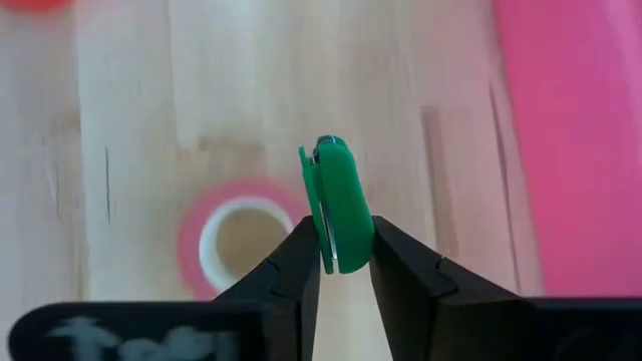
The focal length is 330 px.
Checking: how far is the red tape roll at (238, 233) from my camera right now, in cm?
16.4 cm
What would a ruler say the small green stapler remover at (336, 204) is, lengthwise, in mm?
39 mm
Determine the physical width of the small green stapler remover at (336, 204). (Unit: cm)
1.5 cm
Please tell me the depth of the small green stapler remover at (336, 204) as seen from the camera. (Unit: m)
0.088 m
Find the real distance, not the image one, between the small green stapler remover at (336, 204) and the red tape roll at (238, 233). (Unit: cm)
9.1 cm
